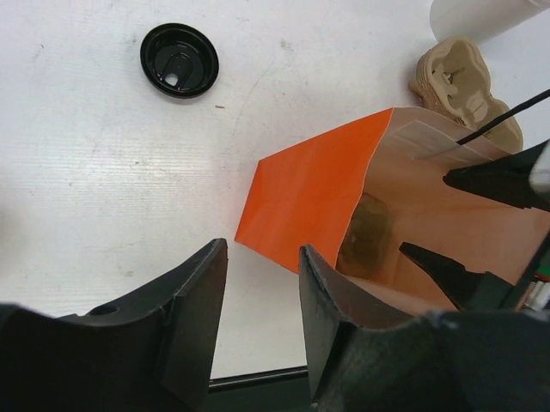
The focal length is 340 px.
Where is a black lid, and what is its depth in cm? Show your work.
Position in the image: (180, 64)
Endpoints: (142, 42), (215, 78)
Size in the image = sqrt((215 - 142)^2 + (78 - 42)^2) = 81 px
Actual size: about 8.9 cm
Depth = focal length * actual size / size in the image = 340 * 8.9 / 81 = 37.4 cm
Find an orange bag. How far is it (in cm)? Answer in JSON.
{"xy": [308, 188], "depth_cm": 25.6}
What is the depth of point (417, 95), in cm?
52.5
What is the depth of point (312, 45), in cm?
47.2
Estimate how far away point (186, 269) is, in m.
0.106
